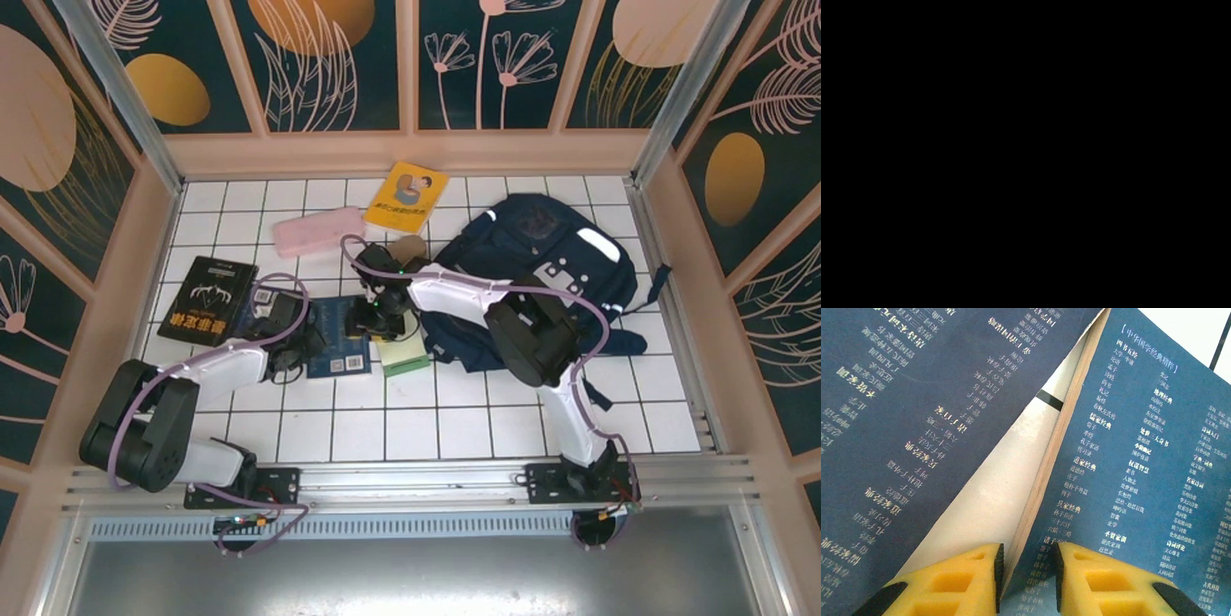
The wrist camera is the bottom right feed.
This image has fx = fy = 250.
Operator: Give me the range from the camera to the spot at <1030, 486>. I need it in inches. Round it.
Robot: 4 in
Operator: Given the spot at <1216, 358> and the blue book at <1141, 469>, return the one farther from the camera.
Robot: the spot at <1216, 358>
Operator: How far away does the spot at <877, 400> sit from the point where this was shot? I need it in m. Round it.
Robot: 0.07 m
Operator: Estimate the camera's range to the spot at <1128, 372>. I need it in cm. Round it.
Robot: 10 cm
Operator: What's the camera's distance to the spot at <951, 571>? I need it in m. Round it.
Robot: 0.07 m
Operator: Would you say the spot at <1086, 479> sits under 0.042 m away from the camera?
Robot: nope
